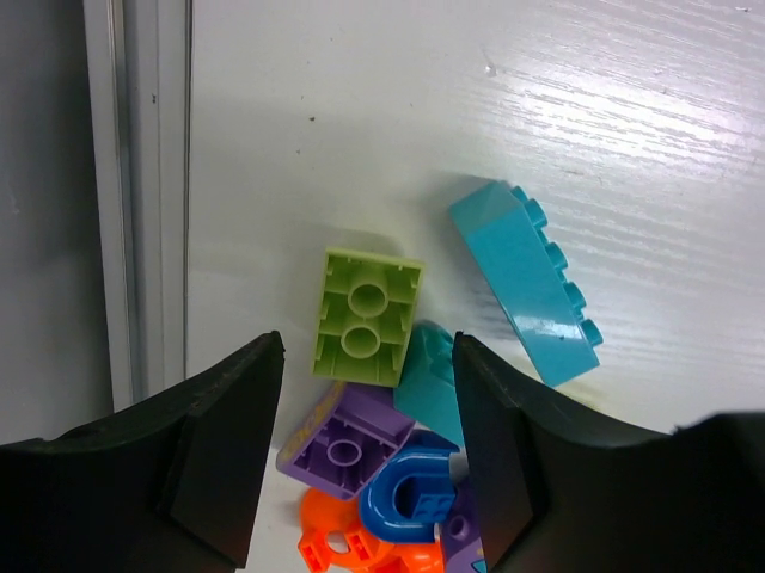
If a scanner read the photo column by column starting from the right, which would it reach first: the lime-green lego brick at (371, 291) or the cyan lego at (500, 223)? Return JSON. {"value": "the cyan lego"}
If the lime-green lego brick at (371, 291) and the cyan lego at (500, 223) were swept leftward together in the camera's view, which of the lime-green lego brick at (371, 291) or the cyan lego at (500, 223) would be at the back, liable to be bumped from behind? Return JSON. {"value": "the cyan lego"}
